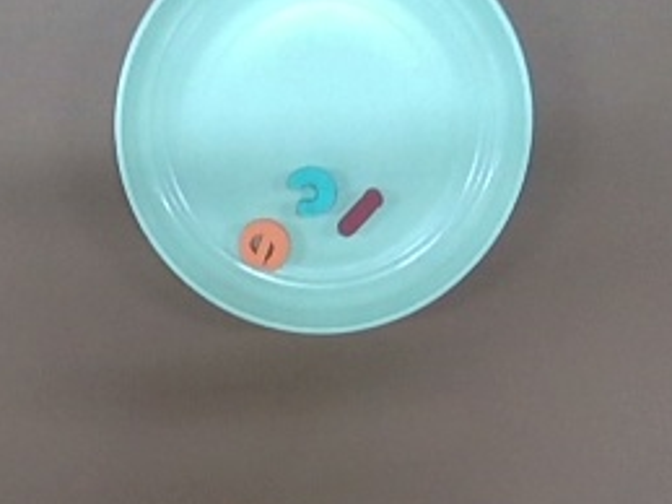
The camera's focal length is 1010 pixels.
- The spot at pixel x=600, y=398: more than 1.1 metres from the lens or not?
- No
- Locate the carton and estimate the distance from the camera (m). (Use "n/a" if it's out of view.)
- n/a
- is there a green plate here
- Yes
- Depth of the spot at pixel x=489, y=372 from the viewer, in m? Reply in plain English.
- 0.553 metres.
